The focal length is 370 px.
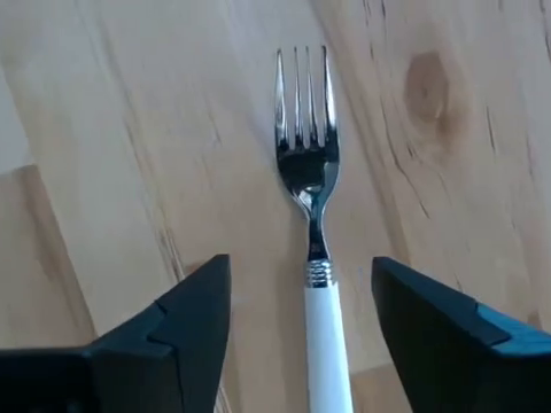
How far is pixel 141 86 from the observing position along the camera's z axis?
141 millimetres

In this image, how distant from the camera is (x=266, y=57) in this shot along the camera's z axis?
5.47 inches

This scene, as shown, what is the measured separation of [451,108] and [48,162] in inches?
6.15

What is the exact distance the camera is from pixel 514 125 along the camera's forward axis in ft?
0.46

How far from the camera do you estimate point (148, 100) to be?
142 millimetres

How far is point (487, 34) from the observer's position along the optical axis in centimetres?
13.6

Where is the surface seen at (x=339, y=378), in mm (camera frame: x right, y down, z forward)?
(24, 66, 142)

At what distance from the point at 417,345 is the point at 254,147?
9.1 cm

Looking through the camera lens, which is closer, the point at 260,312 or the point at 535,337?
the point at 535,337

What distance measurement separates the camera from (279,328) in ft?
0.49

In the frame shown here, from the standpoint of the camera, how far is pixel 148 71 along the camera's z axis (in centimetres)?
14.0

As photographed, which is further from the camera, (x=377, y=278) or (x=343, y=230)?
(x=343, y=230)

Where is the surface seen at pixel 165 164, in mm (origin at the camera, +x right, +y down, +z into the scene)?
(-42, -16, 144)

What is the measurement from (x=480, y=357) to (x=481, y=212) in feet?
0.32

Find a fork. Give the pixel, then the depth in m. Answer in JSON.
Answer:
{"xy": [315, 248], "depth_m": 0.143}

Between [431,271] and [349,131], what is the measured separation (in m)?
0.06

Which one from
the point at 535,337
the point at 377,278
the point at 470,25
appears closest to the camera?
the point at 535,337

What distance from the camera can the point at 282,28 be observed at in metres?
0.14
